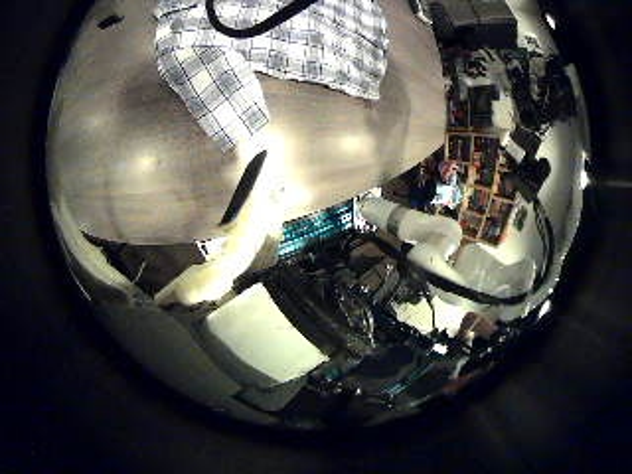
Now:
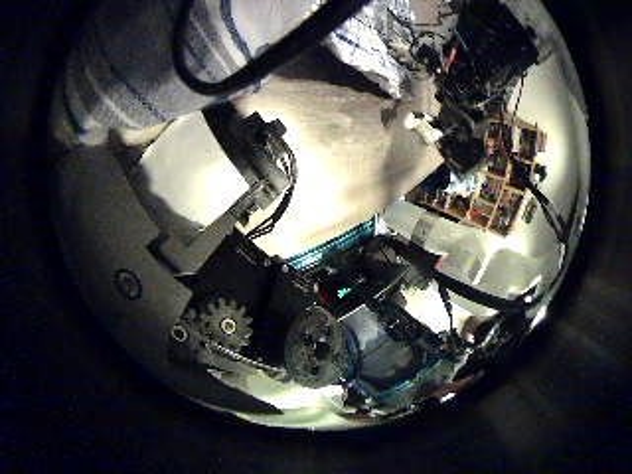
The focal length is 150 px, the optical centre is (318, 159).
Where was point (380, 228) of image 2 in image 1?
[359, 223]
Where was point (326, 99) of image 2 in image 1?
[307, 102]
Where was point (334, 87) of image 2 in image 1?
[313, 94]
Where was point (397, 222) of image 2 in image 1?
[374, 215]
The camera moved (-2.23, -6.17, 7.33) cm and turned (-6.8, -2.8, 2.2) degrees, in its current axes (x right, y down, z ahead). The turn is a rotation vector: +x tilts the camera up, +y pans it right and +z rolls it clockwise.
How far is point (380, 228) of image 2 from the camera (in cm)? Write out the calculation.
Same point in image 1: (359, 223)
Lens distortion: too large to triangulate
Estimated depth ≈ 43.6 cm
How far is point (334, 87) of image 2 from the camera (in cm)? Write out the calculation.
Same point in image 1: (313, 94)
Lens distortion: small
Corrected for the turn = (313, 94) rotated by (6.8, 2.8, -2.2) degrees = (317, 72)
Disparity in x = 317 − 334 = -17 px
Pixels from centre = 317 − 318 = -1 px
Depth = (focal length × move right − pixels from centre × move ahead) ÷ disparity = (150 × (-2.23) − (-1) × 7.33) ÷ (-17) = (-334.5 − (-7.33)) ÷ (-17) = -327.17 ÷ (-17) = 19.2 cm
